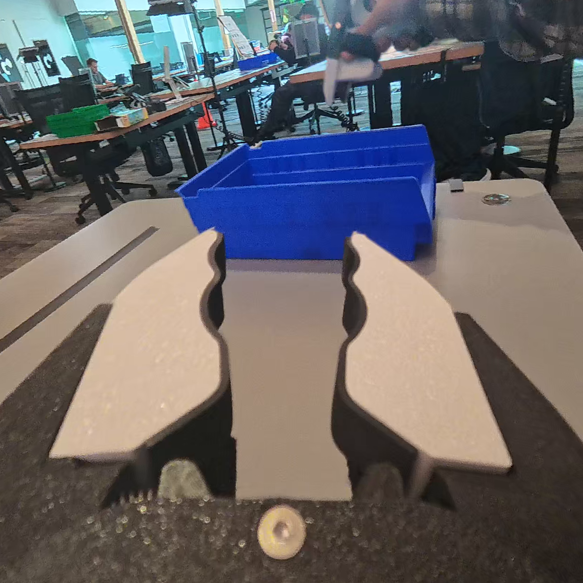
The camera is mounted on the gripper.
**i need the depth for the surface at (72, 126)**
Approx. 213.6 cm.

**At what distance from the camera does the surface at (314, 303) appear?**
Approx. 40.0 cm.

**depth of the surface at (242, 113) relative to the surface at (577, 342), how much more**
Approx. 376.8 cm.

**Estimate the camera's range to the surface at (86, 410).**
Approx. 6.9 cm.

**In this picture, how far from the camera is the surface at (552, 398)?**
Approx. 26.7 cm.

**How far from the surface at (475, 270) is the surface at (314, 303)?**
Approx. 16.8 cm.

